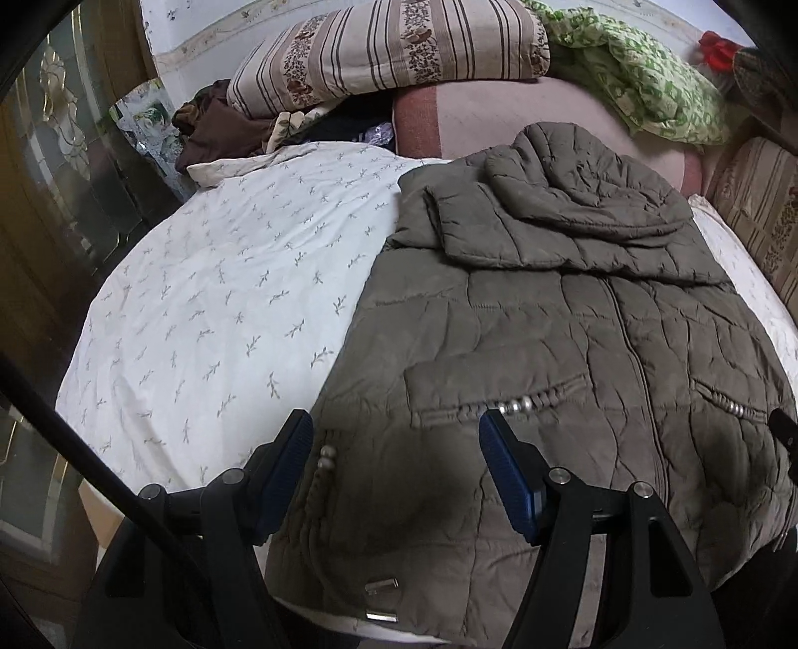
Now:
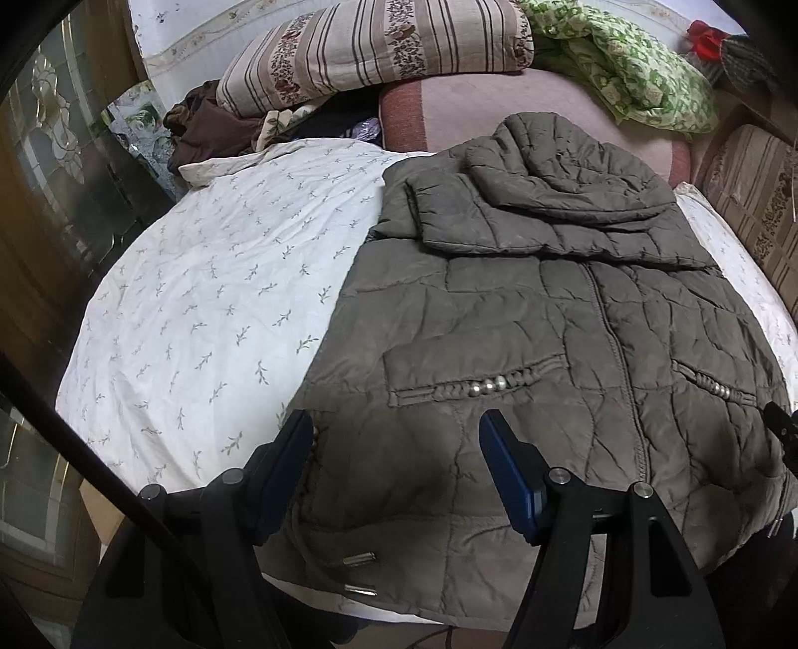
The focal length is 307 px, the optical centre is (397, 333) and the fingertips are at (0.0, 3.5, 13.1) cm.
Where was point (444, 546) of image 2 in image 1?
[467, 571]
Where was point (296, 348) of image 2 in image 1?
[310, 361]
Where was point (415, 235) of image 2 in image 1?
[435, 246]
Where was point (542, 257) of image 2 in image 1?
[564, 272]
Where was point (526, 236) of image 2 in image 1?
[549, 251]
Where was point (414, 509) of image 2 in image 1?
[437, 534]
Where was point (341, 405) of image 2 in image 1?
[361, 425]
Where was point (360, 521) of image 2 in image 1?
[382, 547]
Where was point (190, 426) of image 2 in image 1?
[197, 439]
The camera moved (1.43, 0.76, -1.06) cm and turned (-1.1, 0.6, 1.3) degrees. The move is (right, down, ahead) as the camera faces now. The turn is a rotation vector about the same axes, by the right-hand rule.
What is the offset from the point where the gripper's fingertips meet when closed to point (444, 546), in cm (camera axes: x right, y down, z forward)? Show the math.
Match in image 1: (467, 571)
Lens distortion: too large to triangulate
Depth by eye ≈ 14.3 cm
Right of the camera ≈ 2.7 cm
Down from the camera ≈ 12.2 cm
From the fingertips = (right, down, depth) - fingertips = (2.7, 12.2, 14.3) - (0.0, 3.5, 13.1) = (2.7, 8.7, 1.2) cm
Would closing now pinch that exact spot? no
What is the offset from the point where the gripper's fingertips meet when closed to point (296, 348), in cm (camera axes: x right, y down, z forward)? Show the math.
Match in image 1: (310, 361)
Lens distortion: too large to triangulate
Depth by eye ≈ 28.2 cm
Right of the camera ≈ -9.6 cm
Down from the camera ≈ 1.4 cm
From the fingertips = (right, down, depth) - fingertips = (-9.6, 1.4, 28.2) - (0.0, 3.5, 13.1) = (-9.6, -2.1, 15.1) cm
Would closing now pinch that exact spot? no
